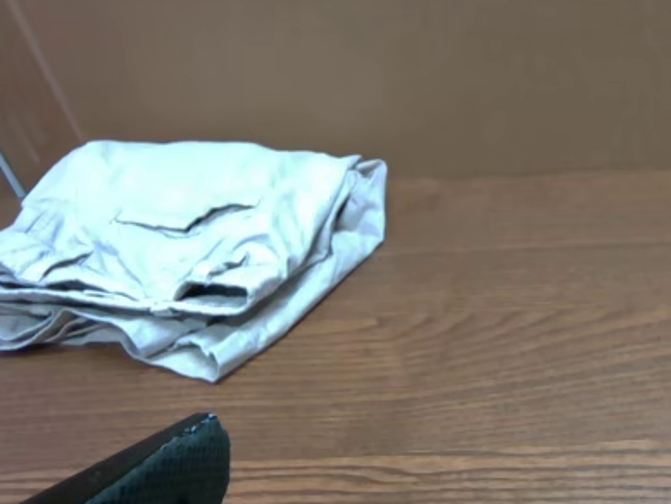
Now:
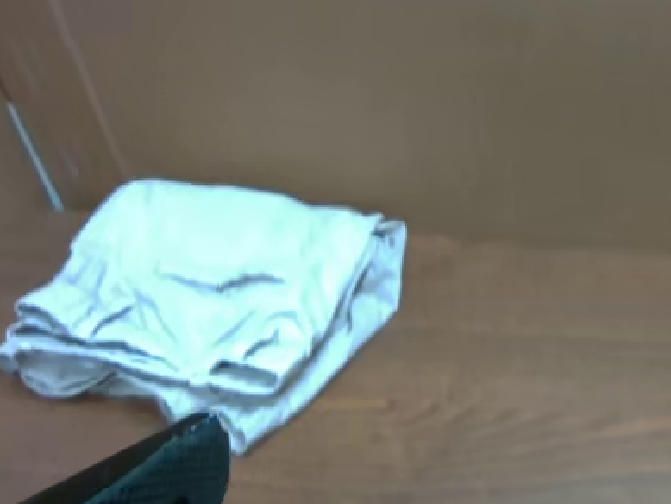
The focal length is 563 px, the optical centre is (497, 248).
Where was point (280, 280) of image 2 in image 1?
[249, 206]
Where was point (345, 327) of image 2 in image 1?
[326, 256]
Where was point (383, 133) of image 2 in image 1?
[351, 67]
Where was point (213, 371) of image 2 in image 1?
[177, 299]
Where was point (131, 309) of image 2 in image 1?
[90, 256]
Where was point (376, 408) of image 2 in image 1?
[365, 326]
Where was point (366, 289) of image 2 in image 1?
[347, 223]
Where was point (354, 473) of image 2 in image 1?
[343, 387]
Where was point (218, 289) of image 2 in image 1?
[184, 230]
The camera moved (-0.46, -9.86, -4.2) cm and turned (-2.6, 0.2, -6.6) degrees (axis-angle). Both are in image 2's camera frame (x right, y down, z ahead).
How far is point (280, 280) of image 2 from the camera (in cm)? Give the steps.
Match in image 1: (249, 206)
Lens distortion: small
Without the rotation = (249, 206) rotated by (2.6, -0.2, 6.6) degrees = (253, 152)
Parallax in y = 152 − 280 = -128 px
Pixels from centre = 152 − 248 = -96 px
Depth = (focal length × move down − pixels from centre × move ahead) / parallax = (563 × (-9.86) − (-96) × (-4.2)) / (-128) = (-5551.18 − 403.2) / (-128) = -5954.38 / (-128) = 46.5 cm
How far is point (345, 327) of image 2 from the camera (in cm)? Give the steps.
Match in image 1: (326, 256)
Lens distortion: small
Without the rotation = (326, 256) rotated by (2.6, -0.2, 6.6) degrees = (325, 211)
Parallax in y = 211 − 327 = -116 px
Pixels from centre = 211 − 248 = -37 px
Depth = (focal length × move down − pixels from centre × move ahead) / parallax = (563 × (-9.86) − (-37) × (-4.2)) / (-116) = (-5551.18 − 155.4) / (-116) = -5706.58 / (-116) = 49.2 cm
